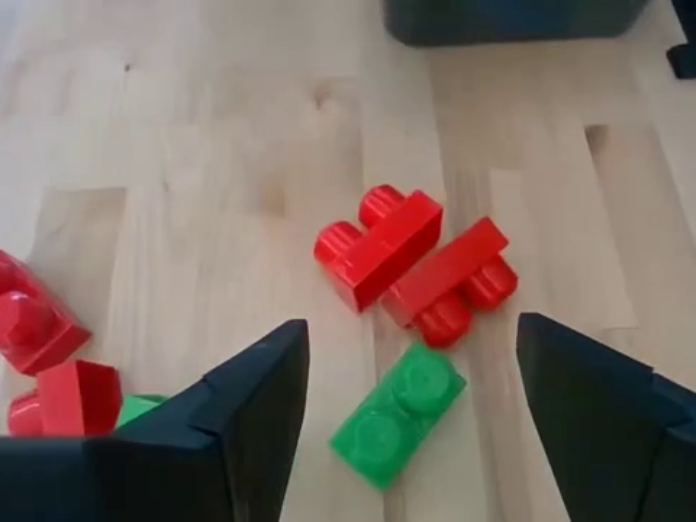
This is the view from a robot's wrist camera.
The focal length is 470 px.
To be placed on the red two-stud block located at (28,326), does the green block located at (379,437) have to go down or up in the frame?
Up.
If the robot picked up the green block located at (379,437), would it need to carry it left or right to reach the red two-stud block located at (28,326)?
Left.
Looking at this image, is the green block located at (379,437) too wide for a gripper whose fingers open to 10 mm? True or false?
True.
